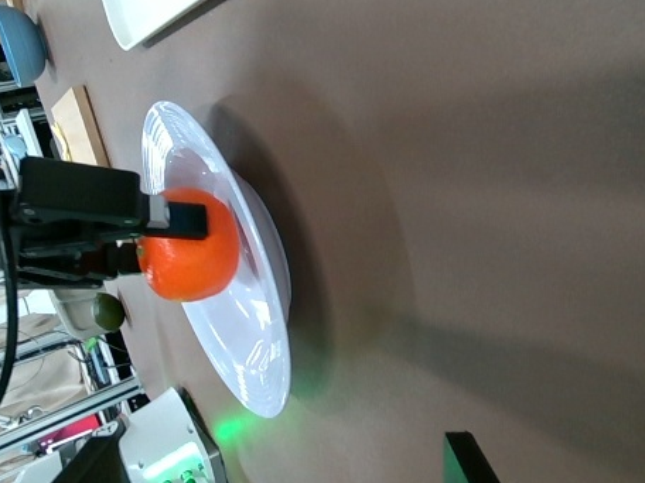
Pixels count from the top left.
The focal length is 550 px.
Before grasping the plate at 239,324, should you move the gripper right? no
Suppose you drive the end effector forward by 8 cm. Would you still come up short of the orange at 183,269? yes
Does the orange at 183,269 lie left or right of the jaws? left
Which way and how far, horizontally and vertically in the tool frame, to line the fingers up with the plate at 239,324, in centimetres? left 4.7 and down 3.0
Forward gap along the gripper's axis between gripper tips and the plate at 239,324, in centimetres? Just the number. 24.3
